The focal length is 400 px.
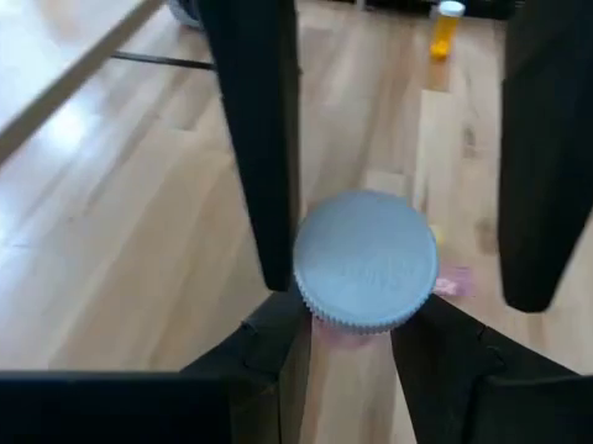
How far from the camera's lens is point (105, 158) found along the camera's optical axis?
38.9 cm

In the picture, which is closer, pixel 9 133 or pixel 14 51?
pixel 9 133

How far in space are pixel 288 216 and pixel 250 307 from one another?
0.735 ft

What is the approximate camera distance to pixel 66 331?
28.2 cm

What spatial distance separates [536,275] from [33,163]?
43.1 centimetres

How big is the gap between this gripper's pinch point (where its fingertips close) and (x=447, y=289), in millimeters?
204

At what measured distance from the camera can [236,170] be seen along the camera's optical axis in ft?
1.229

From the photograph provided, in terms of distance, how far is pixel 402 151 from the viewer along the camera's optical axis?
386 mm

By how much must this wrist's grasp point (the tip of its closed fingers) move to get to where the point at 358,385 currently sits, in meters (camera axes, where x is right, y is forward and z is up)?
(0.023, 0.144, -0.085)

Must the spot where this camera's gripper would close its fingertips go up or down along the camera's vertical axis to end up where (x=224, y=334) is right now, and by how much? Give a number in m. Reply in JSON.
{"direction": "down", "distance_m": 0.058}

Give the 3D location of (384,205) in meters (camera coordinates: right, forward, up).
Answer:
(0.017, 0.076, 0.003)

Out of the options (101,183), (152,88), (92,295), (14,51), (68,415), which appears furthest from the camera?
(152,88)

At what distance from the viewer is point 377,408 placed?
24.3 centimetres

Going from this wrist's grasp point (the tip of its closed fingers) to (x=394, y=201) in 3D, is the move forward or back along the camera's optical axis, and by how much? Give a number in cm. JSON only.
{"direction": "back", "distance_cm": 3.2}

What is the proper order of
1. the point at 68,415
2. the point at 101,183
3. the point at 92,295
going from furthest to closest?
the point at 101,183, the point at 92,295, the point at 68,415

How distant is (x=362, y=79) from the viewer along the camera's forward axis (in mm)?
464

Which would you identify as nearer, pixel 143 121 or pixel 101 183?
pixel 101 183

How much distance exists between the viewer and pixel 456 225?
329 millimetres

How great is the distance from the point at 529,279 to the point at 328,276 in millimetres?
46

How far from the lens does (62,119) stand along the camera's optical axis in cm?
42.8

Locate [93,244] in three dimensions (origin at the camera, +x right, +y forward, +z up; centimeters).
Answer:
(-16.1, 32.7, -1.8)

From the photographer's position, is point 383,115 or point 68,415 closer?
point 68,415

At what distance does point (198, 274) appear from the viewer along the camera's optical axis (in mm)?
307

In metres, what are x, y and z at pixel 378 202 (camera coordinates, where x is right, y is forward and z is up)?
(0.016, 0.076, 0.004)

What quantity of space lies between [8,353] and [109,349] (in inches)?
2.60

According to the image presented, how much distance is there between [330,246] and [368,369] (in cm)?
21.1
